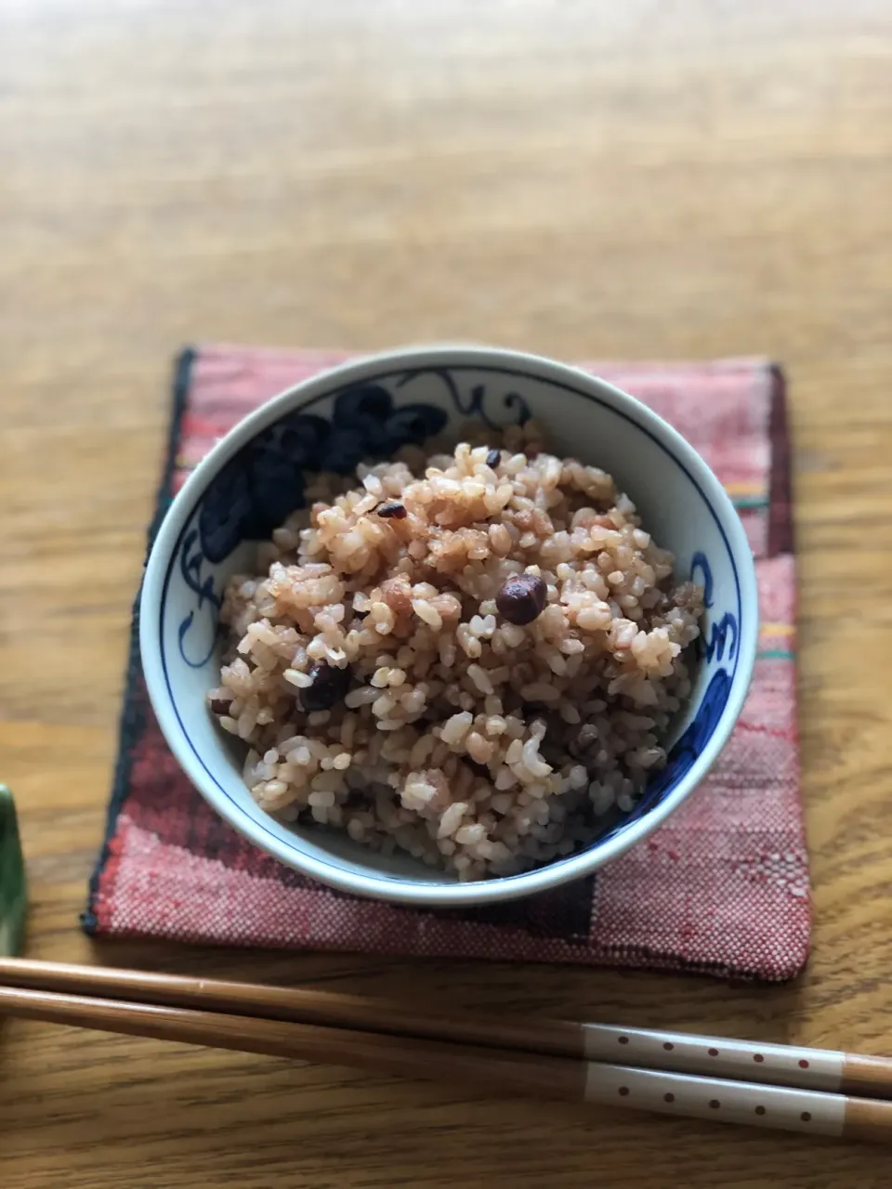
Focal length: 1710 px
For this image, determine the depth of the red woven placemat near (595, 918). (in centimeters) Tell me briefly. The z-distance from the camera to the red woven placemat near (595, 918) is 33.7 cm.
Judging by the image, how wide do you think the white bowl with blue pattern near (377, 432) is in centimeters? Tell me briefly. The white bowl with blue pattern near (377, 432) is roughly 12.1 cm across.
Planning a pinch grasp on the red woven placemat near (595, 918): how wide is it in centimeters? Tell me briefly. The red woven placemat near (595, 918) has a width of 14.1 cm.
